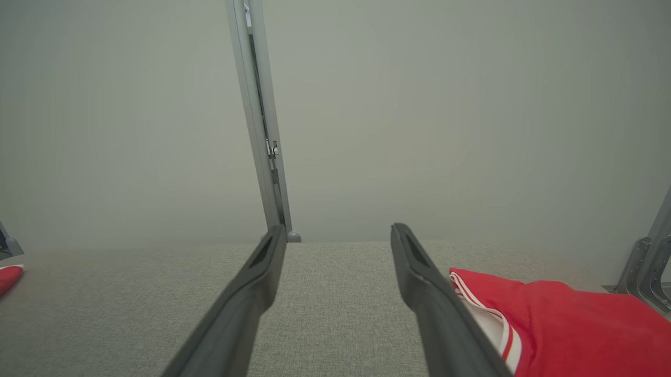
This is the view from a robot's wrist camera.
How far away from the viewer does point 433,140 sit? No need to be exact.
60cm.
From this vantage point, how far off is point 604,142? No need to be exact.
56cm.
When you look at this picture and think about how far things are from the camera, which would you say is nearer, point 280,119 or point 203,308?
Point 203,308.
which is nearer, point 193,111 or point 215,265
Point 215,265.
